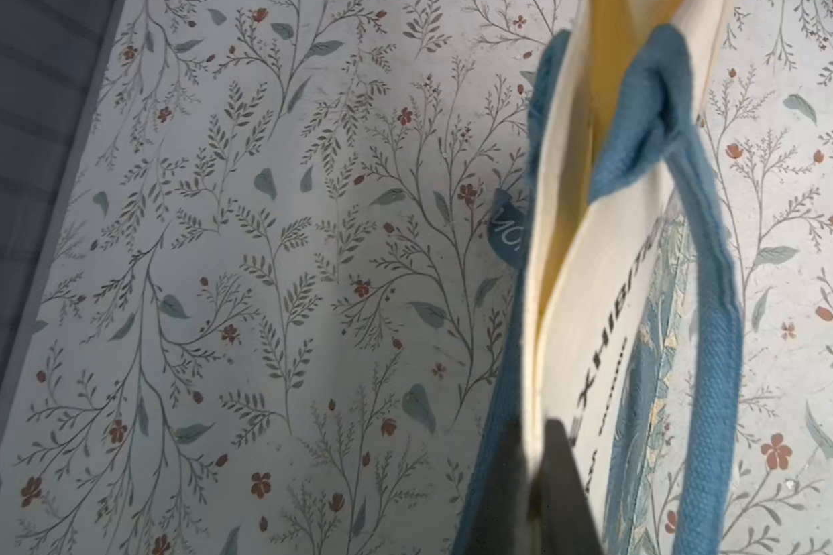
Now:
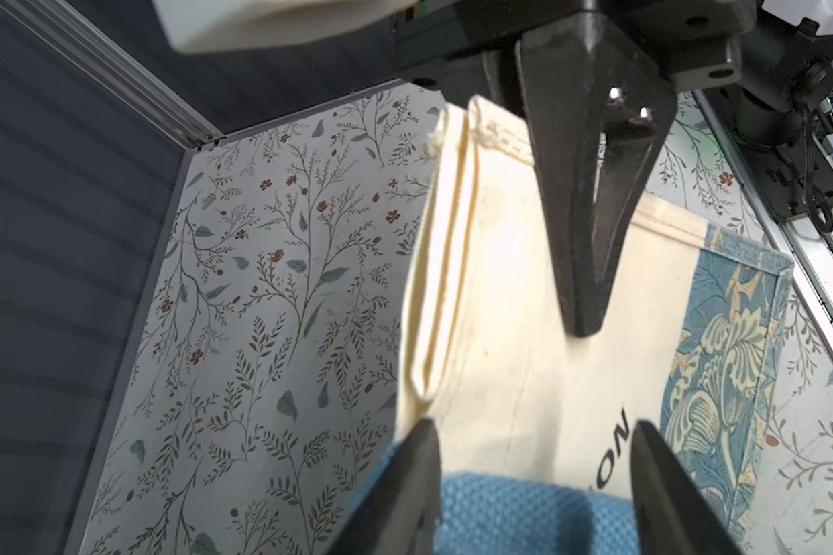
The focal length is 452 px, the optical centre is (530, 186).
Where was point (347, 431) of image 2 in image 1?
[331, 221]
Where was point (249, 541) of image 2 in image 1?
[219, 311]
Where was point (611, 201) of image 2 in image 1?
moved
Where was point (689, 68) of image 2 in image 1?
moved
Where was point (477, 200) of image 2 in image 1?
moved
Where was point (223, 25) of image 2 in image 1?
moved
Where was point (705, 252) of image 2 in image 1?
moved
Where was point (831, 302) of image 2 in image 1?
out of view
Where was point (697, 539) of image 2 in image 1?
on the gripper
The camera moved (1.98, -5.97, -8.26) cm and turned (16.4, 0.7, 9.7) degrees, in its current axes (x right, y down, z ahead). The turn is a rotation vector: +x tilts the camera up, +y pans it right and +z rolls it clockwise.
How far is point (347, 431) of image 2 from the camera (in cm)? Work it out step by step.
Same point in image 1: (331, 221)
Lens distortion: small, but non-square pixels can throw off triangulation
Depth by eye ≈ 42.8 cm
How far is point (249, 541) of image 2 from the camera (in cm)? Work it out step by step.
Same point in image 1: (219, 311)
Lens distortion: small, but non-square pixels can throw off triangulation
Depth by eye ≈ 39.9 cm
